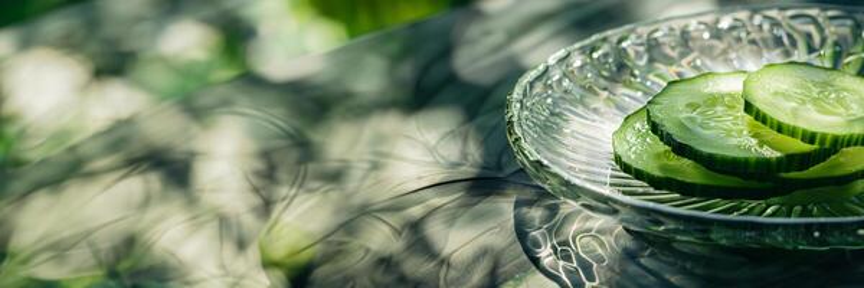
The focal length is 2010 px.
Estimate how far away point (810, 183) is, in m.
0.480
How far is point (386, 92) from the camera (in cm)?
61.6
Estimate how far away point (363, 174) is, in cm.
55.6
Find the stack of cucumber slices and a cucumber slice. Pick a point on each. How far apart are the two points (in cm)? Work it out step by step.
Stack of cucumber slices: pixel (750, 133), depth ≈ 49.6 cm
Cucumber slice: pixel (725, 128), depth ≈ 49.9 cm
Gap in the image plane ≈ 0.6 cm
Depth gap = 49.9 - 49.6 = 0.3 cm
Total distance = sqrt(gap in the image plane^2 + depth gap^2) = sqrt(0.6^2 + 0.3^2) = 0.7 cm
